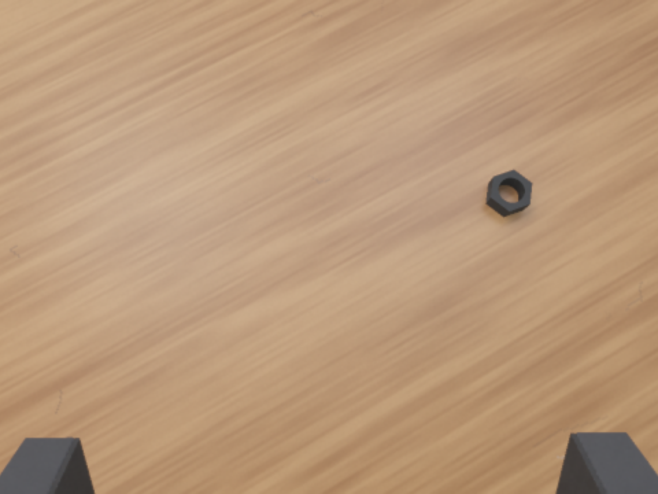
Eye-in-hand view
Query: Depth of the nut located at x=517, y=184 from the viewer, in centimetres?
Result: 20.0
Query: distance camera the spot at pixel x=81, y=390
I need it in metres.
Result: 0.185
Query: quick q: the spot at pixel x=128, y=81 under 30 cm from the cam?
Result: yes
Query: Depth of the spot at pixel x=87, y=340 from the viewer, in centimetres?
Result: 18.9
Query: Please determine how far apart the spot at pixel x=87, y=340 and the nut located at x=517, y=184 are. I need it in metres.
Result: 0.150
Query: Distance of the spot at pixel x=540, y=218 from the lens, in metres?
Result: 0.201
